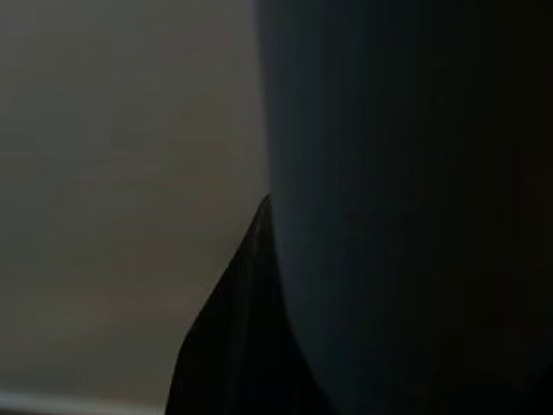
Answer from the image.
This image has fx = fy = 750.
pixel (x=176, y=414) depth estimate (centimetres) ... 6.7
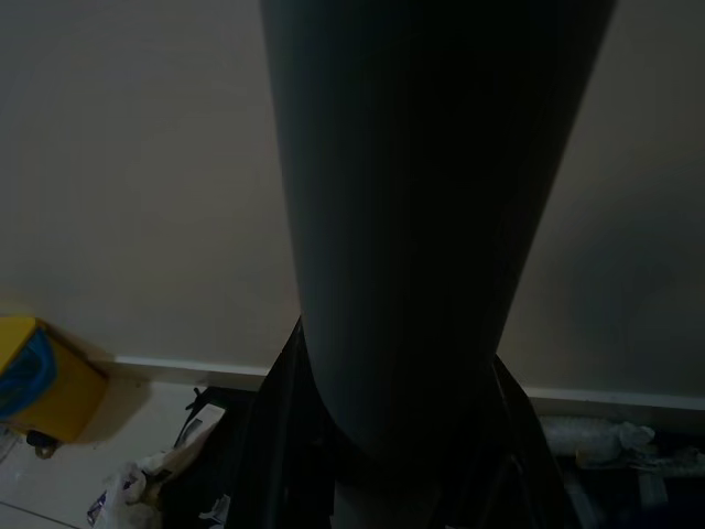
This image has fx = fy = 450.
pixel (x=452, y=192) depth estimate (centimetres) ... 4.8
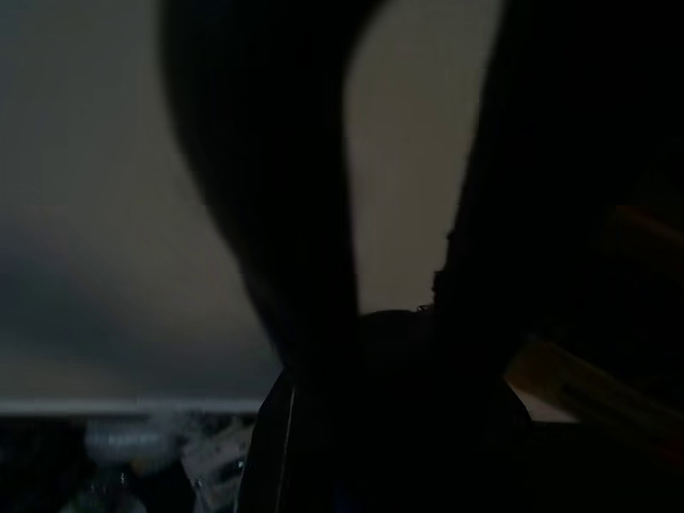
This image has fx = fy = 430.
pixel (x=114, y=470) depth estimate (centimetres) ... 36.2
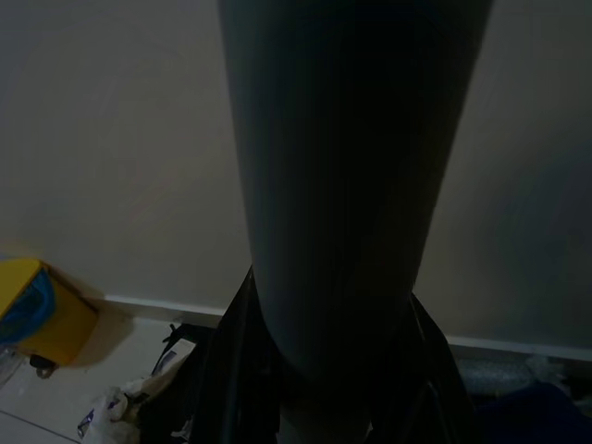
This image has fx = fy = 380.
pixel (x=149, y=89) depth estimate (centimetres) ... 27.7
